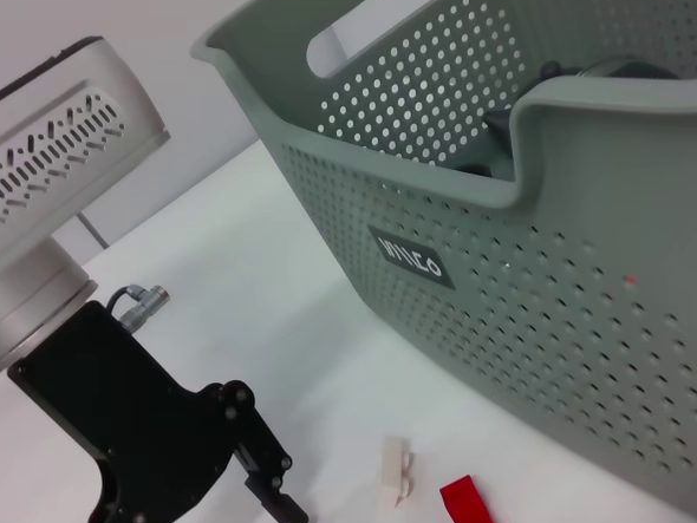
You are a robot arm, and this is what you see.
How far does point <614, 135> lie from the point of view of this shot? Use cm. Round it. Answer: 16 cm
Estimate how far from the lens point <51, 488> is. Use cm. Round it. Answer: 48 cm
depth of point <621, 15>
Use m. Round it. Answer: 0.46 m
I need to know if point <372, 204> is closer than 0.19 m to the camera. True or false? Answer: false
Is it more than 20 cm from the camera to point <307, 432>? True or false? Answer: true
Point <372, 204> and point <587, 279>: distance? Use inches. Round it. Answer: 4 in
